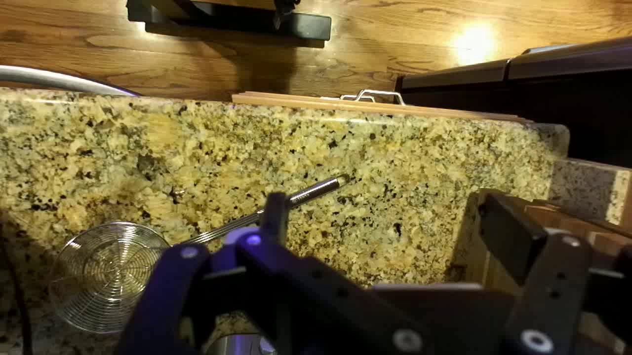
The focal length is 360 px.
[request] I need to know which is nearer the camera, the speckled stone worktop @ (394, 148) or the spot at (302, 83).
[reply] speckled stone worktop @ (394, 148)
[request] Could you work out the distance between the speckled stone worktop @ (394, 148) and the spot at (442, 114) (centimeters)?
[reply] 9.1
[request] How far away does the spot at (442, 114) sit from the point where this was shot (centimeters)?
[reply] 52.9
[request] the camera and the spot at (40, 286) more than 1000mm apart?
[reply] no
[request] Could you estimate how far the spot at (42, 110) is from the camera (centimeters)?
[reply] 44.6
